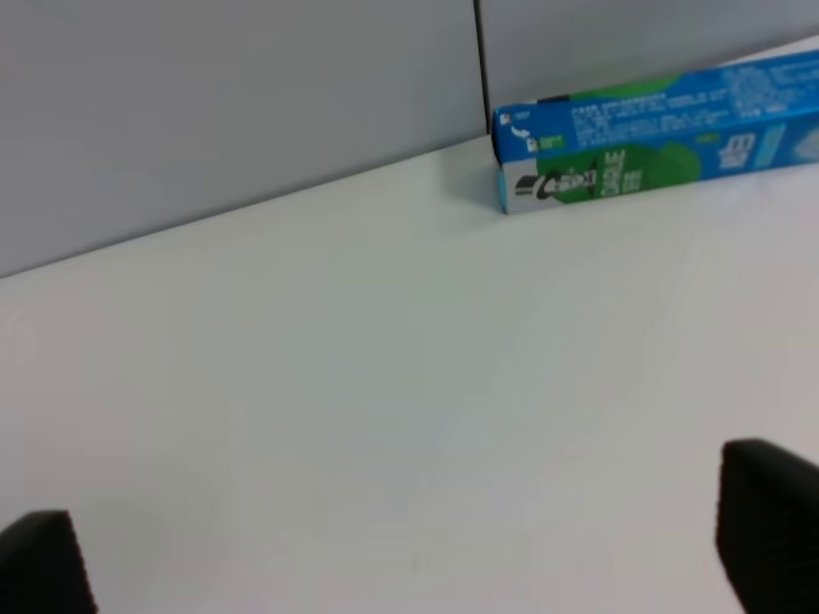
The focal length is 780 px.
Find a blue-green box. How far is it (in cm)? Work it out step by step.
Location: (653, 146)
Opposite edges: (651, 81), (669, 186)
Span in pixels = √((669 − 651)² + (186 − 81)²) = 107 px
Physical span ≈ 6.6 cm
Distance from the camera = focal length × physical span / span in pixels = 780 × 6.6 / 107 = 48.1 cm
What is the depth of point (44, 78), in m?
0.437
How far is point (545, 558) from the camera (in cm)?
41.3
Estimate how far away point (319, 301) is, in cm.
51.1
